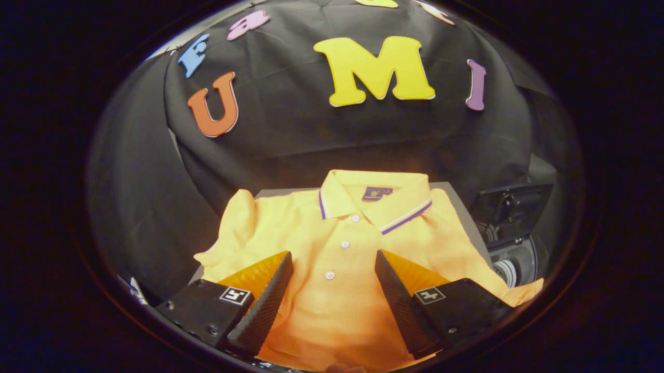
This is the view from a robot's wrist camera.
Query: Compute the depth of point (385, 103) in camera coordinates. Answer in a sentence.
Result: The picture puts point (385, 103) at a depth of 46.0cm.
Query: I need to know: is point (326, 122) nearer the camera than point (351, 288) is? Return a boolean.
Result: False
Query: How far from the camera would you say point (286, 271) is? Answer in a sentence.
Result: The z-distance from the camera to point (286, 271) is 11.7cm.
